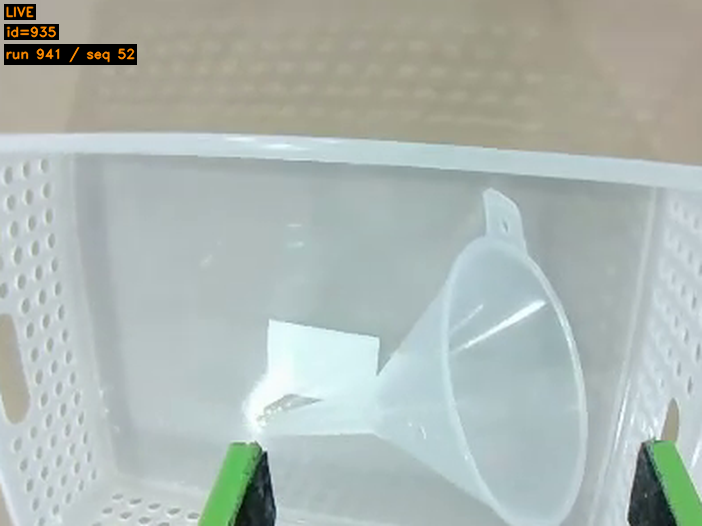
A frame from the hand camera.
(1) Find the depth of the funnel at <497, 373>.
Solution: 10.4 inches.
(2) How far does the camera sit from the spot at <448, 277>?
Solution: 10.1 inches.
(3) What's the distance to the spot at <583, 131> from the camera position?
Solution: 8.9 inches.
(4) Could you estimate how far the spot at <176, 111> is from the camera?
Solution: 10.5 inches.
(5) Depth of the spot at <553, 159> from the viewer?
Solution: 6.5 inches.
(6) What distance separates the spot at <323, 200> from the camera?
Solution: 10.3 inches.
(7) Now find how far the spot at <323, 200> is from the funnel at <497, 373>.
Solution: 4.0 inches.
